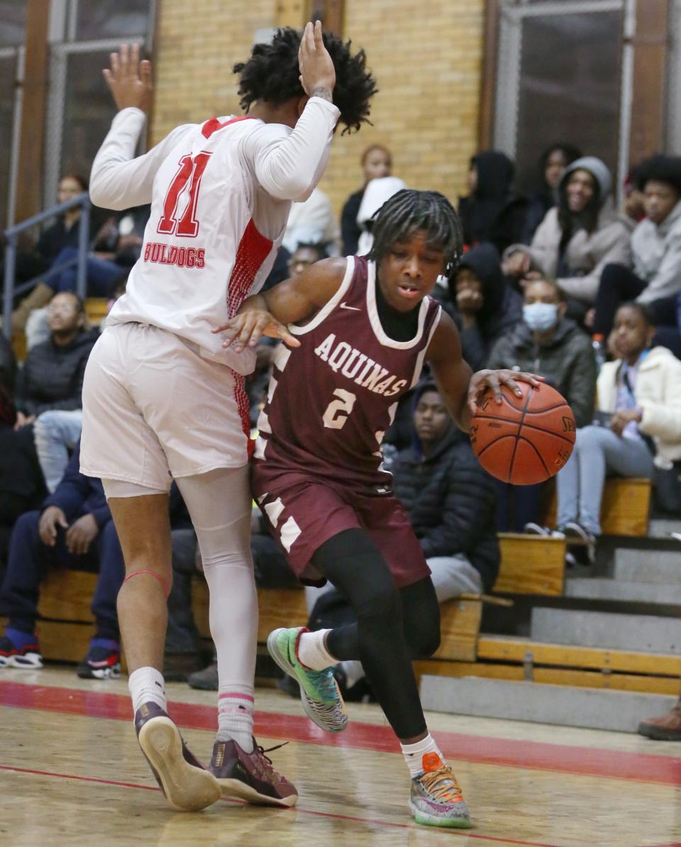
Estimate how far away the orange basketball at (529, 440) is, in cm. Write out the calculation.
Edge pixels: (469, 433), (575, 433)
Actual size ≈ 29.6 cm
Apparent size = 575 − 469 = 106 px
Focal length ≈ 1350 px
Depth = focal length × actual size ÷ apparent size = 1350 × 29.6 ÷ 106 = 377.0 cm
